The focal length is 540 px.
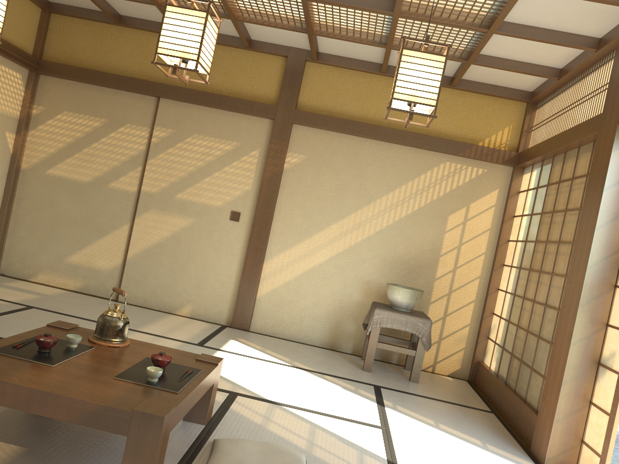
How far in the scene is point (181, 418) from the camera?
234 centimetres

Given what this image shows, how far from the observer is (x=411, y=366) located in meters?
5.32

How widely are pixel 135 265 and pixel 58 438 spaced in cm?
342

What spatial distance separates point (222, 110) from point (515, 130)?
3045 mm

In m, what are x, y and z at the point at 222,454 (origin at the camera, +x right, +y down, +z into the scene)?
(-0.40, 1.02, 2.46)

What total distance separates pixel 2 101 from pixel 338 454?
4.86 meters

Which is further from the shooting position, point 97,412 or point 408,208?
point 408,208

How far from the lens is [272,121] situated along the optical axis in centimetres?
566

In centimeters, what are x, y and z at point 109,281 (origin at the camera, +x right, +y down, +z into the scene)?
(-216, 54, 579)

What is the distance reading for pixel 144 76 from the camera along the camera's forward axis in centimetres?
575

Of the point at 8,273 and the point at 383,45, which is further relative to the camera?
the point at 8,273

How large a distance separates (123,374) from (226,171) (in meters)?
3.48

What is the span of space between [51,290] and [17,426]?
335 centimetres

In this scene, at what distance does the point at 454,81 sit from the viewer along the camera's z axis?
209 inches

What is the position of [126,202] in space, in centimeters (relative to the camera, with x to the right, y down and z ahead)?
(-198, -32, 579)

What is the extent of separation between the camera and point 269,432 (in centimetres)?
303

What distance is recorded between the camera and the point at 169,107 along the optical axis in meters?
5.73

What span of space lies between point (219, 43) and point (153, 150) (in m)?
1.33

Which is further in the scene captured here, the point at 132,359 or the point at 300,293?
the point at 300,293

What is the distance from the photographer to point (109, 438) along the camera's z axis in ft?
8.38

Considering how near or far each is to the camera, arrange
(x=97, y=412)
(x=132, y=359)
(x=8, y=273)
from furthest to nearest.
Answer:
(x=8, y=273), (x=132, y=359), (x=97, y=412)

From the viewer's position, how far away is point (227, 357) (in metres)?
4.40

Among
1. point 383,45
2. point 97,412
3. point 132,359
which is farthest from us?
point 383,45
